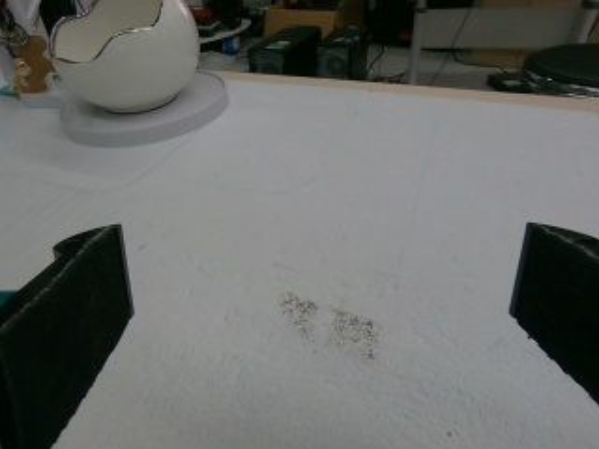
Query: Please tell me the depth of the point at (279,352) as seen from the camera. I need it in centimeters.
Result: 18.5 cm
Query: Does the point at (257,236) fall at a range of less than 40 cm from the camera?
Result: Yep
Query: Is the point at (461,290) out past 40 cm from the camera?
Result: Nope
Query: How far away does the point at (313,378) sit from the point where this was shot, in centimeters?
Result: 17.4 cm
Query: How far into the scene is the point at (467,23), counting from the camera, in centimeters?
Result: 171.6 cm
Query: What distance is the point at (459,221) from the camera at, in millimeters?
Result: 253 mm
